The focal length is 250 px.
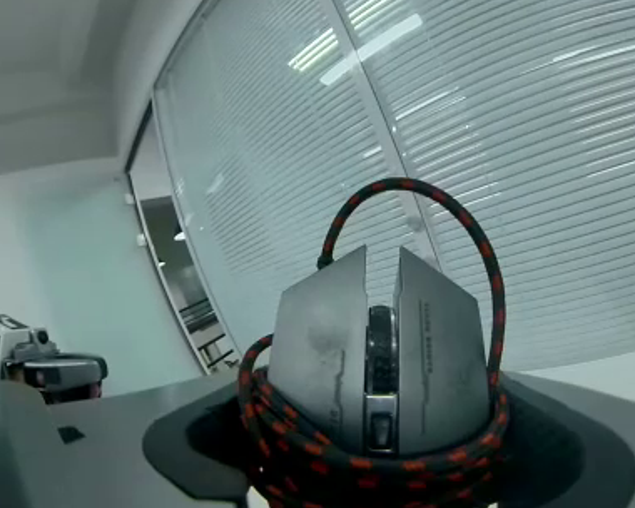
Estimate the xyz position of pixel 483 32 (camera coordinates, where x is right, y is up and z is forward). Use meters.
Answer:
(0.357, 0.521, 0.378)

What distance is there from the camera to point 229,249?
1232mm

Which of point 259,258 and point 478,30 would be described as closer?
point 478,30

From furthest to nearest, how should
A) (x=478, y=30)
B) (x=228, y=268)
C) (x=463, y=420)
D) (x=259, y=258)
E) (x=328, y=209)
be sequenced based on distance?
(x=228, y=268) > (x=259, y=258) > (x=328, y=209) > (x=478, y=30) > (x=463, y=420)

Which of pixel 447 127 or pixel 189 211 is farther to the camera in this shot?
pixel 189 211

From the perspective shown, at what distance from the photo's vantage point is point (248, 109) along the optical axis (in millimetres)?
911

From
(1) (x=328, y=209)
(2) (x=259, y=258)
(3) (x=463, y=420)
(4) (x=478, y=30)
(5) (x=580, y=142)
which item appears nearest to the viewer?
(3) (x=463, y=420)

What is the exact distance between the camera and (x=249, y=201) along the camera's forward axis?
103.2 centimetres

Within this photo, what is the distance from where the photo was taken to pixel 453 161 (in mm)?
518

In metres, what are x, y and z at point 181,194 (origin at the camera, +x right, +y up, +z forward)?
(-0.820, 0.341, 1.451)

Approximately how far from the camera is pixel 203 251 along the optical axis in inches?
56.55

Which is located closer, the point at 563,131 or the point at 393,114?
the point at 563,131

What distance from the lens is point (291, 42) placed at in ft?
2.323

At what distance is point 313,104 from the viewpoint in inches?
28.31

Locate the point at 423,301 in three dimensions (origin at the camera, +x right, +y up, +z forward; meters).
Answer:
(0.041, -0.019, 0.092)

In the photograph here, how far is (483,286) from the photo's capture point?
0.547 meters

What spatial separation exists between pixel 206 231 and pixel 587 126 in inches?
61.45

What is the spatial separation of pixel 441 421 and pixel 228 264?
4.302 ft

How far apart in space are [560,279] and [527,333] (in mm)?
172

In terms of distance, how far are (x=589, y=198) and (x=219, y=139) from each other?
51.96 inches

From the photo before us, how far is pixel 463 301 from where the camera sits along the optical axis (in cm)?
9.0

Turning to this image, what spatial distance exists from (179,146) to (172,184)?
254mm

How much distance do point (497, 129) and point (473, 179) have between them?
131 mm
